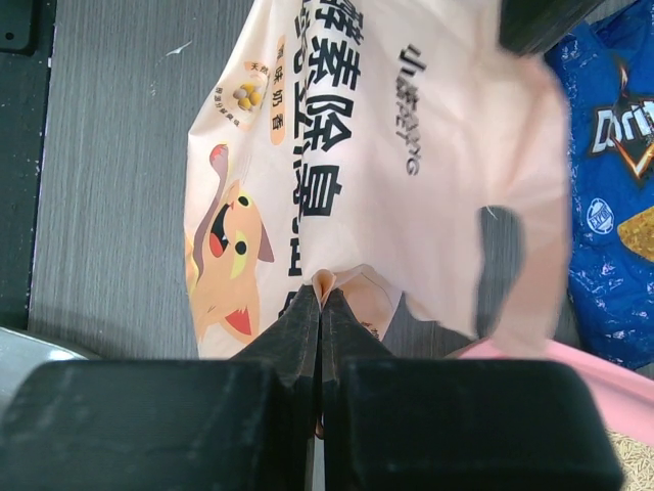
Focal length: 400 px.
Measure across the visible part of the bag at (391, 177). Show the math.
True span ≈ 19.3 cm
Edges: (187, 178), (566, 177)
Apparent span = sqrt((566 - 187)^2 + (178 - 177)^2) = 379 px
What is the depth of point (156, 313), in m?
0.33
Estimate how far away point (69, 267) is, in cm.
32.2
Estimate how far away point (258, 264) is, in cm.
17.3
